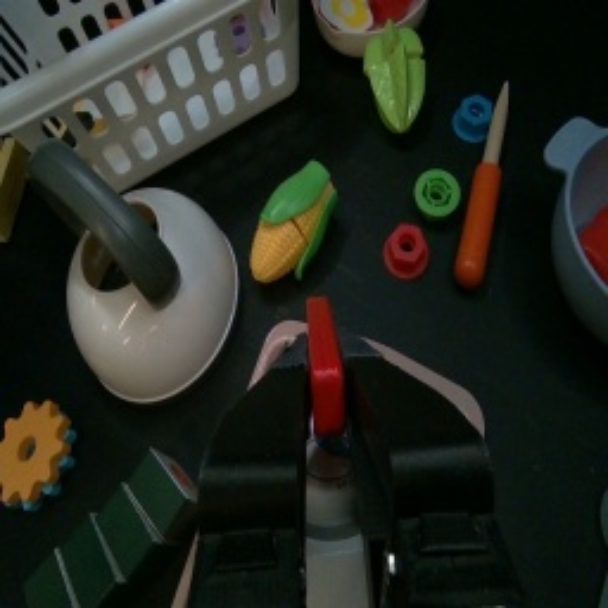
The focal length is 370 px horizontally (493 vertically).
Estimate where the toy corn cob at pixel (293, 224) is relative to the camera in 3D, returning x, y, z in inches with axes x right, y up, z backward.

[-0.4, 1.6, -10.4]

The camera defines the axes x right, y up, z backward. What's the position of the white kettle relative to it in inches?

[-3.9, -0.6, -9.1]

